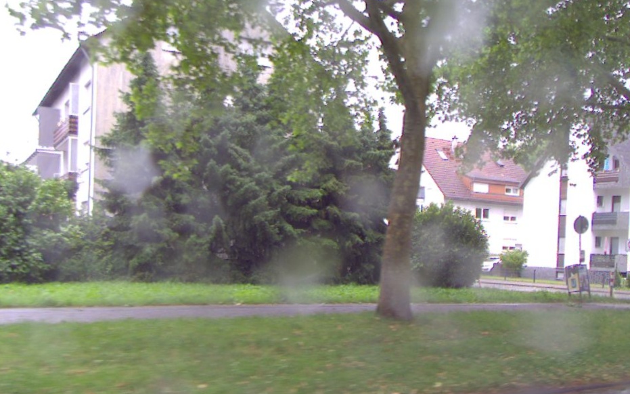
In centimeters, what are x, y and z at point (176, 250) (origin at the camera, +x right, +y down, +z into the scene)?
(-552, 204, 2606)

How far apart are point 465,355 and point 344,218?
20670 millimetres

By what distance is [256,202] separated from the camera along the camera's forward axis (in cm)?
2667

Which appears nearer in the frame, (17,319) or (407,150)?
(17,319)

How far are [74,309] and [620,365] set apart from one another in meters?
9.23

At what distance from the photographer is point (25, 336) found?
842 centimetres

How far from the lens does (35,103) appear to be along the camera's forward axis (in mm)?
38957

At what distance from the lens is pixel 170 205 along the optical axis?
1039 inches

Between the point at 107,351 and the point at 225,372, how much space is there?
5.13 feet

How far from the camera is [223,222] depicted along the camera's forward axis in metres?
27.2

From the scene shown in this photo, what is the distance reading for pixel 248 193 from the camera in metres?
27.1

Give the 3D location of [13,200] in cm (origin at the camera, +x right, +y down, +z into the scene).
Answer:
(-1034, 11, 2229)

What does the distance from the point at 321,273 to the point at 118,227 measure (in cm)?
880

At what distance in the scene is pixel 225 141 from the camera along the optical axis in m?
27.1

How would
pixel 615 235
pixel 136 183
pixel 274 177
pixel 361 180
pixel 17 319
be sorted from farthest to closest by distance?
pixel 615 235, pixel 361 180, pixel 274 177, pixel 136 183, pixel 17 319

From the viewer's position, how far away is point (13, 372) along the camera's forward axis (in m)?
6.40

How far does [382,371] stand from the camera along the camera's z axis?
7628mm

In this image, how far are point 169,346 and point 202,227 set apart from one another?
18814mm

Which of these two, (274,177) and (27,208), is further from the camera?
(274,177)

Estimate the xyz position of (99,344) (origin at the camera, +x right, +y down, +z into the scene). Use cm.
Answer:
(-278, 181, 826)

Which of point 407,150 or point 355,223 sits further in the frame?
point 355,223

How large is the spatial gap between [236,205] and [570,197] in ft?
106

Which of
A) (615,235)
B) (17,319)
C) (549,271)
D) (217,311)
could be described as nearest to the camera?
(17,319)
